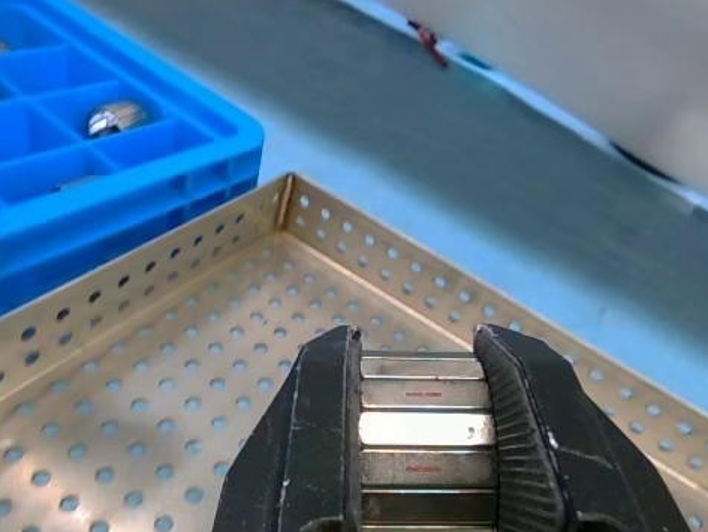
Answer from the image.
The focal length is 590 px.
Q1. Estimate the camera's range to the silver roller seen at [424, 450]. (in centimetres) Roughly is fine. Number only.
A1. 8

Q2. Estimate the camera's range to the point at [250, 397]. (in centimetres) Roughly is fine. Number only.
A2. 25

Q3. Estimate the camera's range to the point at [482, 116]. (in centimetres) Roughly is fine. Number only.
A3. 54

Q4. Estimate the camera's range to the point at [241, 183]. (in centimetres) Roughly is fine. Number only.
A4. 31

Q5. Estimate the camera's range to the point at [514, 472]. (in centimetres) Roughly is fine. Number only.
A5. 7

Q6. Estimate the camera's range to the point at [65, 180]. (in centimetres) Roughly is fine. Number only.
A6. 29

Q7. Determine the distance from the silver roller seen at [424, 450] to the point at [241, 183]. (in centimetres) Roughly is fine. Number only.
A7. 25

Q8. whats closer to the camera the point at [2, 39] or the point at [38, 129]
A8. point at [38, 129]

